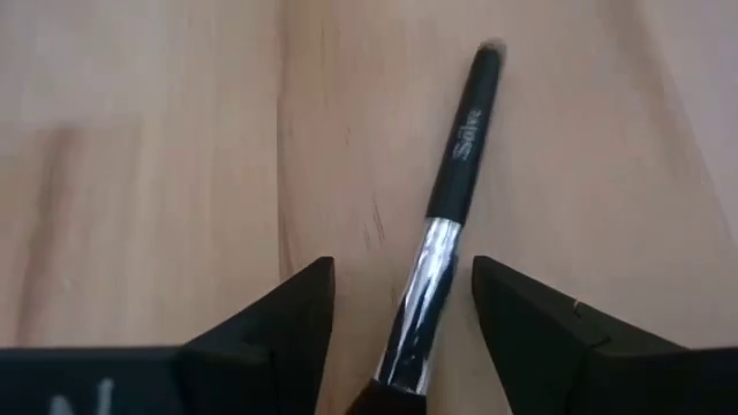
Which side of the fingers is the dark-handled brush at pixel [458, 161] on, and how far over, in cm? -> right by 1.7
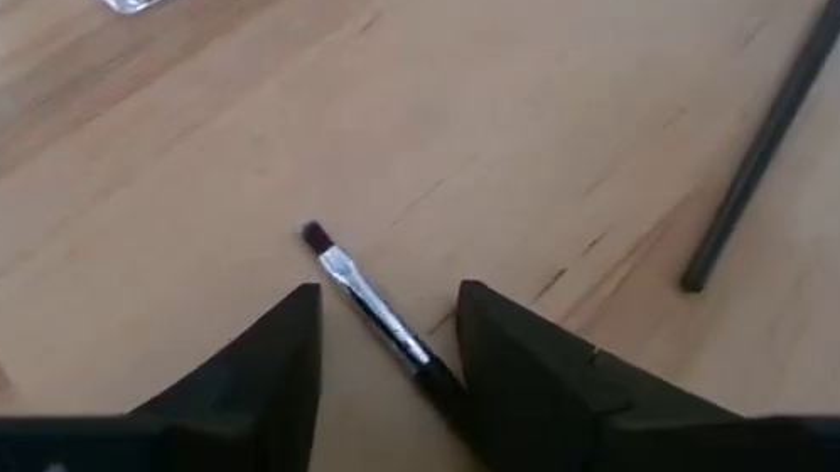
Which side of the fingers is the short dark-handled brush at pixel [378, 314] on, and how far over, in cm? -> left by 0.3
